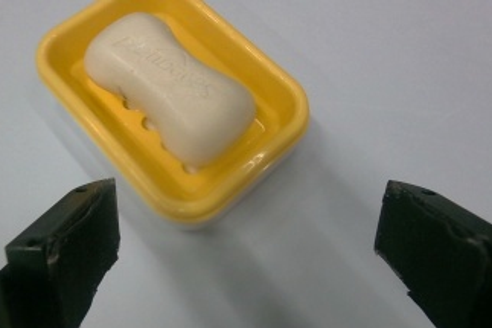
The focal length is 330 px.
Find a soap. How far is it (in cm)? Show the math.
Pixel: (168, 86)
Endpoints: (109, 26), (232, 143)
Apparent span = √((232 − 109)² + (143 − 26)²) = 170 px
Real span ≈ 8.6 cm
Distance = focal length × real span / apparent span = 330 × 8.6 / 170 = 16.7 cm
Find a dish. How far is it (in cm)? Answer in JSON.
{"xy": [227, 186], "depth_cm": 14.6}
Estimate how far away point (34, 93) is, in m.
0.202
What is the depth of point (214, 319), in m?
0.163
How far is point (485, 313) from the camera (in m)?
0.064
